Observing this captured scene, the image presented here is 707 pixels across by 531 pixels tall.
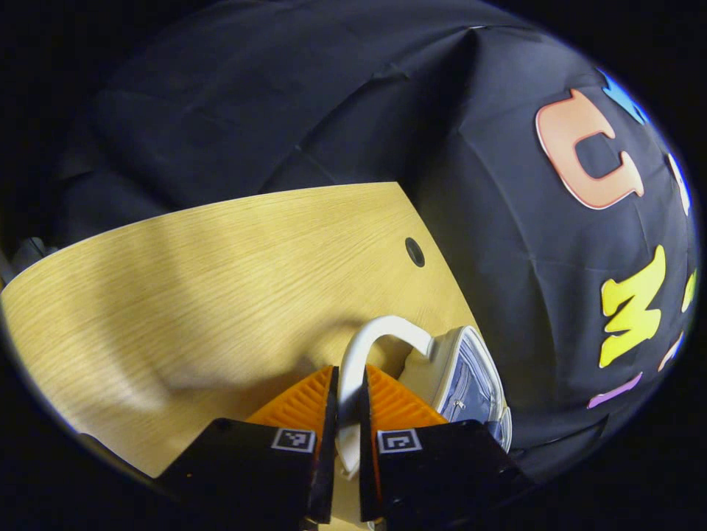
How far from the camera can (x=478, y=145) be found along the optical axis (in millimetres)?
331

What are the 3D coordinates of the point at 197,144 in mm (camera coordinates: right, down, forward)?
(-285, -251, 298)

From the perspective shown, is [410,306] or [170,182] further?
[170,182]

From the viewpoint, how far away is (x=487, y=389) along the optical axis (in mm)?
227

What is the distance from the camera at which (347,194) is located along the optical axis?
0.260 metres

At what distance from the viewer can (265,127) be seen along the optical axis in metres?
0.332

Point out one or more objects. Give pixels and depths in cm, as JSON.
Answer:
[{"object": "white loop handle", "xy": [376, 332], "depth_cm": 13.2}]

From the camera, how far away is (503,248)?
0.391 metres

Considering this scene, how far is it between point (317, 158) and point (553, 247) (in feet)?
1.759

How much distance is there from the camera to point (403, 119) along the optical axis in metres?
0.364

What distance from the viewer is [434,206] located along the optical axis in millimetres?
428

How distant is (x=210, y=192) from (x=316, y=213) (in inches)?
15.08

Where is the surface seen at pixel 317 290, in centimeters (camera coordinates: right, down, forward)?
(-2.7, 2.1, 16.8)

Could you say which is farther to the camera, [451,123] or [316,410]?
[451,123]

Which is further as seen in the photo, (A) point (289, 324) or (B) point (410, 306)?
(B) point (410, 306)

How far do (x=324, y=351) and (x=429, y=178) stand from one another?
0.401 m

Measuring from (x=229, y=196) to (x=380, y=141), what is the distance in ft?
1.171

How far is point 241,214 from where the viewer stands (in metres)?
0.143
